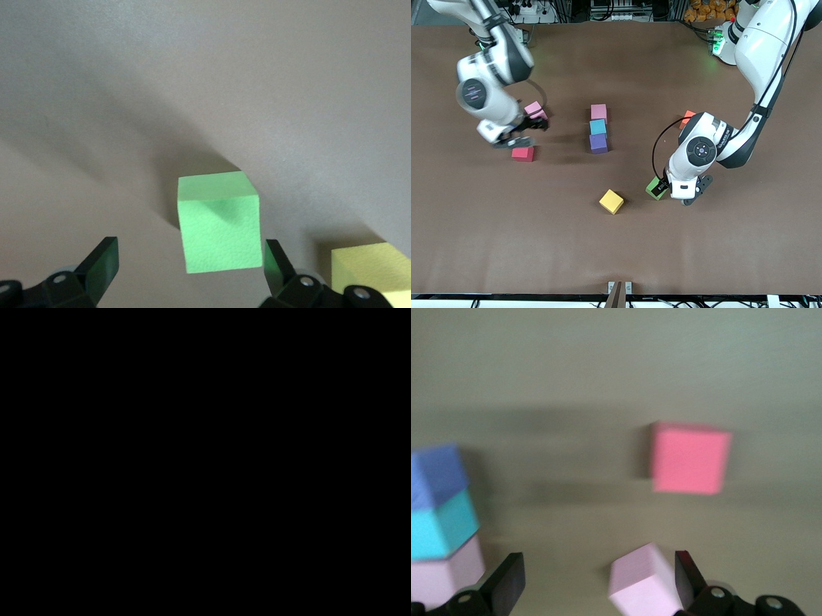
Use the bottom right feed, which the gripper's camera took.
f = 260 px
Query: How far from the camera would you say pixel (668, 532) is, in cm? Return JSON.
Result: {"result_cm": 32.8}
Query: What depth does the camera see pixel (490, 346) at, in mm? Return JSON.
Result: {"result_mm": 273}
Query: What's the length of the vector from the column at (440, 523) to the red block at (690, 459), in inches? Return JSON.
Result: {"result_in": 11.0}
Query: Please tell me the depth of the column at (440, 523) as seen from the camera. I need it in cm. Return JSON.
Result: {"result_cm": 28.6}
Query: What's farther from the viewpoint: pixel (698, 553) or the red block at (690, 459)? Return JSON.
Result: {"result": "pixel (698, 553)"}
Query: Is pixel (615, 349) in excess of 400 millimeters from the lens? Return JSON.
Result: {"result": false}
